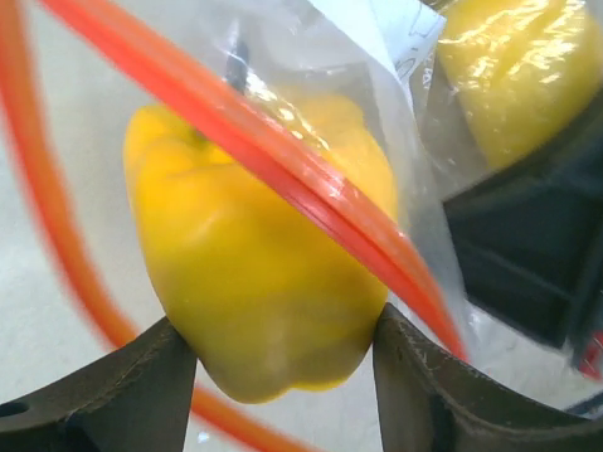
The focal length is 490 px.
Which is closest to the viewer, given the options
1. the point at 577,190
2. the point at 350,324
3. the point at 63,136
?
the point at 350,324

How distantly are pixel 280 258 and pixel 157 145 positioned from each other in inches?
1.40

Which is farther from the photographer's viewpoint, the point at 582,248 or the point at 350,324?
the point at 582,248

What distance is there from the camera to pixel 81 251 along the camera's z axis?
0.212 metres

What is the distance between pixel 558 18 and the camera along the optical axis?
0.189 metres

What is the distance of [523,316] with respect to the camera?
180mm

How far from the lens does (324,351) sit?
5.00 inches

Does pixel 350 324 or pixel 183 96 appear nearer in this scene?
pixel 183 96

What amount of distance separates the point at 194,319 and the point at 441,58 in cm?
16.5

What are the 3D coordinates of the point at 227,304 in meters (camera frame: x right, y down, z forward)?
(-0.016, 0.017, 0.107)

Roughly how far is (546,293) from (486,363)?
0.478 ft

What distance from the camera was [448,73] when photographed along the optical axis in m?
0.218

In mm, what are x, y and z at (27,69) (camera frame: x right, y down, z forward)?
(-104, -59, 188)

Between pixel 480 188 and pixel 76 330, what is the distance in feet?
0.601

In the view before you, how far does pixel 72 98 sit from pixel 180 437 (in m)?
0.141

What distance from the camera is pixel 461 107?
23.8 cm

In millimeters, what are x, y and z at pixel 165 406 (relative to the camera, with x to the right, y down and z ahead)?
(-30, 40, 109)

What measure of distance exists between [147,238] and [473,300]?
0.452 ft

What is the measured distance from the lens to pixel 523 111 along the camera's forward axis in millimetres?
201

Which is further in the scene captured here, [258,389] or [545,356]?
[545,356]

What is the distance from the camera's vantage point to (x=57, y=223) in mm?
206

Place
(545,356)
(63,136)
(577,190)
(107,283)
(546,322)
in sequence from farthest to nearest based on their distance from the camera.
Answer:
(545,356) > (107,283) > (63,136) > (546,322) > (577,190)

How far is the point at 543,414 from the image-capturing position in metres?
0.063
